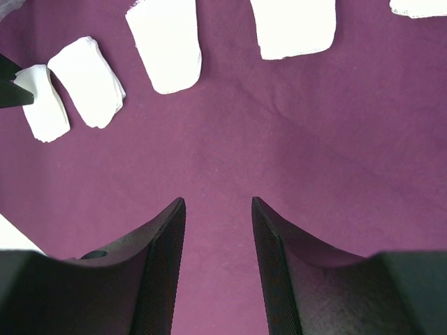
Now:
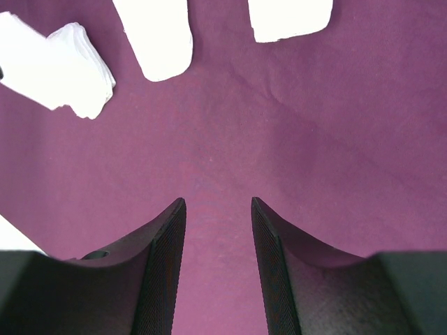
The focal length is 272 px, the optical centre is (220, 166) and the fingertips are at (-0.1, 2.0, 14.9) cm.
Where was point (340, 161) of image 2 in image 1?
[342, 174]
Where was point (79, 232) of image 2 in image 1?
[85, 238]
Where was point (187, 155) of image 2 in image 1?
[193, 166]
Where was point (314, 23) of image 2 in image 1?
[317, 42]
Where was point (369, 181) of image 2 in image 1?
[370, 193]
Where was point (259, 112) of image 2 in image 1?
[264, 125]
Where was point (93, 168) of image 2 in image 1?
[101, 176]
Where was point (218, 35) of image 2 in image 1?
[226, 52]
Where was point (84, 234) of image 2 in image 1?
[90, 240]
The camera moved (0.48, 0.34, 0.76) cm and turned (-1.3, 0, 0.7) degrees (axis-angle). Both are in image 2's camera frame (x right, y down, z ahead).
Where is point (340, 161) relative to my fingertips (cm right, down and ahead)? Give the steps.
In image 1: (342, 174)
Lens distortion: small
Corrected for the turn = (342, 174) rotated by (1.3, 0, -0.7) degrees = (342, 166)
Parallax in y = 166 - 161 = 5 px, too small to triangulate
Depth by eye: about 19.1 cm
Right of the camera = (x - centre x) * depth / focal length = (340 - 220) * 19.1 / 272 = 8.4 cm
Down from the camera = (y - centre y) * depth / focal length = (161 - 166) * 19.1 / 272 = -0.4 cm
From the fingertips = (right, down, depth) - fingertips = (8.4, -0.4, 19.1) - (-0.1, 2.0, 14.9) = (8.5, -2.4, 4.2) cm
Between the fingers? no
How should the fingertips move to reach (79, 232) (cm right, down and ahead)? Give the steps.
In image 1: (85, 238)
Lens distortion: small
Corrected for the turn = (85, 238) rotated by (1.3, 0, -0.7) degrees = (87, 233)
Parallax in x = 87 - 79 = 8 px, too small to triangulate
Depth by eye: about 30.4 cm
Right of the camera: about -15.9 cm
Down from the camera: about 7.5 cm
From the fingertips = (right, down, depth) - fingertips = (-15.9, 7.5, 30.4) - (-0.1, 2.0, 14.9) = (-15.8, 5.5, 15.5) cm
Between the fingers? no
